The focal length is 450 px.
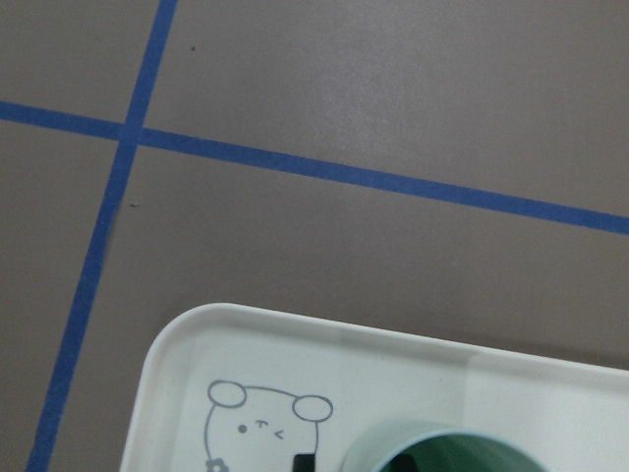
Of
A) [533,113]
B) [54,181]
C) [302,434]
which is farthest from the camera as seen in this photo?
[533,113]

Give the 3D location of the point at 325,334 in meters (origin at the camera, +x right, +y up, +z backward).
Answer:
(0.005, -0.050, -0.225)

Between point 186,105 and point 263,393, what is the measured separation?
158 mm

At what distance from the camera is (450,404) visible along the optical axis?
0.732 feet

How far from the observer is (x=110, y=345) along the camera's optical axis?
0.222 m

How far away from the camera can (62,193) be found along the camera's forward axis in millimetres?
236

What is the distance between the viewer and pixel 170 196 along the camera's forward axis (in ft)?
0.785

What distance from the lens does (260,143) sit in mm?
249

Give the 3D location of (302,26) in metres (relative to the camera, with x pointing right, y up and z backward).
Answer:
(-0.007, 0.122, -0.265)

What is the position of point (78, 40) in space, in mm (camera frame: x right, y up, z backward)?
(-133, 109, -254)

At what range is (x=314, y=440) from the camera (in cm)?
21.6

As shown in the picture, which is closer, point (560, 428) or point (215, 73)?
point (560, 428)

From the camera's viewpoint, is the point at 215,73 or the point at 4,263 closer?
the point at 4,263

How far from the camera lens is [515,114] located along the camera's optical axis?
0.862 feet

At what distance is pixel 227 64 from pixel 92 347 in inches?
6.56

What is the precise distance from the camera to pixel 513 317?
0.238 metres

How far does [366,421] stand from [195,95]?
0.193m

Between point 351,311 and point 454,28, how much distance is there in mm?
180

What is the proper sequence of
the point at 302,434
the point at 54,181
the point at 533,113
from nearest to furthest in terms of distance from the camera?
1. the point at 302,434
2. the point at 54,181
3. the point at 533,113

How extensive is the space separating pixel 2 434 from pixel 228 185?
159 mm

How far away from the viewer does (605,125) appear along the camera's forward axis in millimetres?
266

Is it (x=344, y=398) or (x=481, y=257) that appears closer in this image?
(x=344, y=398)

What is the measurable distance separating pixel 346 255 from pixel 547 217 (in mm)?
115
